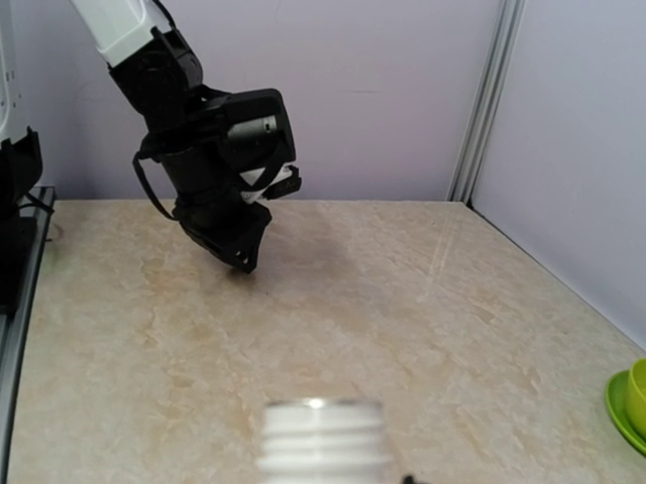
[request] Taking depth into account, what's the distance between the spot at pixel (x=62, y=361) and the spot at pixel (x=246, y=135)?
[reply] 262 millimeters
[request] Please compute the straight-line distance between the spot at pixel (x=407, y=257) and the spot at pixel (x=374, y=182).
[reply] 255 millimeters
[request] Quick one: depth of the spot at pixel (x=42, y=145)?
[reply] 700 millimeters
[request] the spot at pixel (x=407, y=257) or the spot at pixel (x=425, y=387) nearer to camera
[reply] the spot at pixel (x=425, y=387)
[request] How far off is the spot at pixel (x=246, y=135) from whoever took this picture?
[reply] 446 millimeters
[request] How far from the camera would you say the spot at pixel (x=62, y=361) is?
[reply] 427 millimeters
